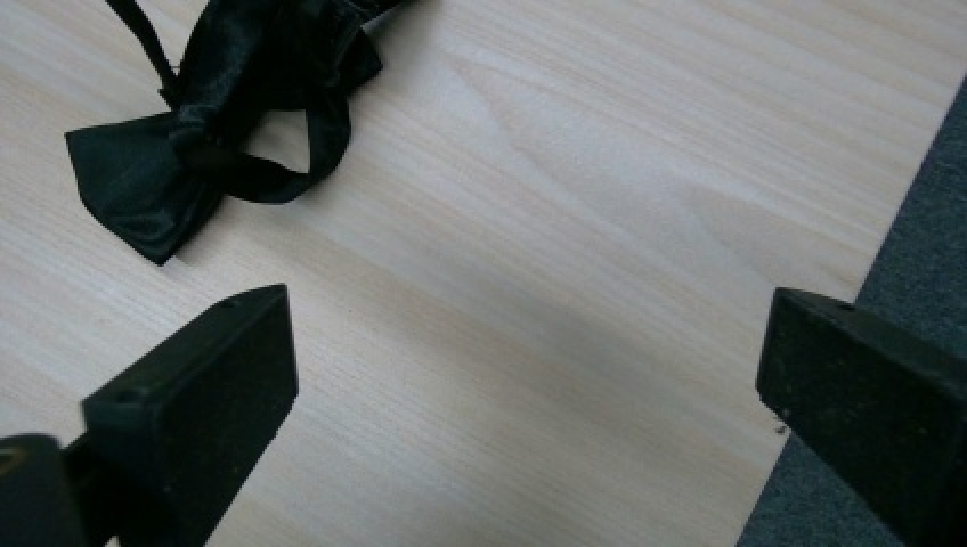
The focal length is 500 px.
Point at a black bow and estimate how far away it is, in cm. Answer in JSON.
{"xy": [279, 53], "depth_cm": 13.4}
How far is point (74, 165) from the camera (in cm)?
14.7
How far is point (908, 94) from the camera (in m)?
0.150
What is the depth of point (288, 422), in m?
0.150
